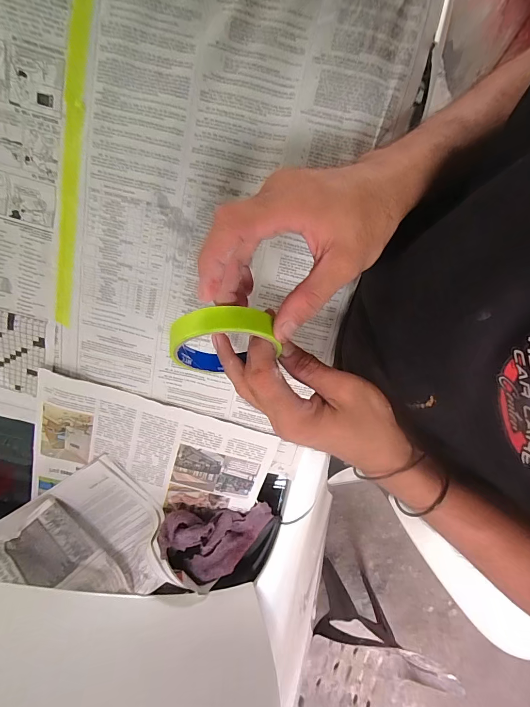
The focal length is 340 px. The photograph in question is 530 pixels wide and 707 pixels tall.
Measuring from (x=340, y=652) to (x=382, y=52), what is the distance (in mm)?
1737

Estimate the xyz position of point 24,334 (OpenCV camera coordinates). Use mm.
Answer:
(-285, -22, 391)

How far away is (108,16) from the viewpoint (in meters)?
0.312

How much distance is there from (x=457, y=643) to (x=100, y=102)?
235.0 centimetres

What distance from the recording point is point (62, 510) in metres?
0.459

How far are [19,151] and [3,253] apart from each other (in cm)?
10.4

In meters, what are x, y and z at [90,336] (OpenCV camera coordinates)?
(-0.207, -0.019, 0.395)

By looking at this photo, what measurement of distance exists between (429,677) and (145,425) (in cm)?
139.2

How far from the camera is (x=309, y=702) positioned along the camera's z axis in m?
1.178

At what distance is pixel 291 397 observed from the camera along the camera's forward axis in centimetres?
24.5

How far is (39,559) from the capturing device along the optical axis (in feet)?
1.445

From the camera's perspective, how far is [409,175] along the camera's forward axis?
0.243 meters

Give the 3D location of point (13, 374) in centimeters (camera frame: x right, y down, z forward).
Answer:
(-31.3, 2.8, 40.9)

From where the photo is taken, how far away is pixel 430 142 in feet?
0.837

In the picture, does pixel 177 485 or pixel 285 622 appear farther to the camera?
pixel 285 622

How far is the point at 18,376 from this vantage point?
41.0 centimetres

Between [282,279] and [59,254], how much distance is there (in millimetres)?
247

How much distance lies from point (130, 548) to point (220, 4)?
633 mm

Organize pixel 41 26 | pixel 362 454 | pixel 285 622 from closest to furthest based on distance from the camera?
pixel 362 454 < pixel 41 26 < pixel 285 622

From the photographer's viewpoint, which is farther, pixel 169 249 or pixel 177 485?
pixel 177 485

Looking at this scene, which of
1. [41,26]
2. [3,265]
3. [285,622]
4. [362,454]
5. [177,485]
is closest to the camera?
[362,454]

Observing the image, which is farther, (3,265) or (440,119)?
(3,265)

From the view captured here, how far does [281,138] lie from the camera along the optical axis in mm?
339
